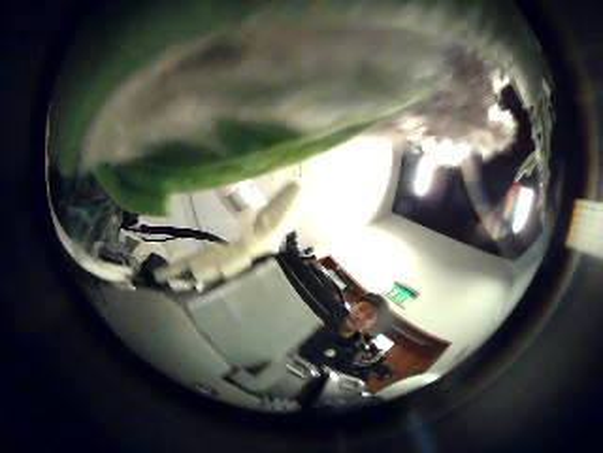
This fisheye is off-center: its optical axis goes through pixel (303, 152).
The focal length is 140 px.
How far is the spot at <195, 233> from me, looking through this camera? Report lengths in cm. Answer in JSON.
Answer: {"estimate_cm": 18.7}
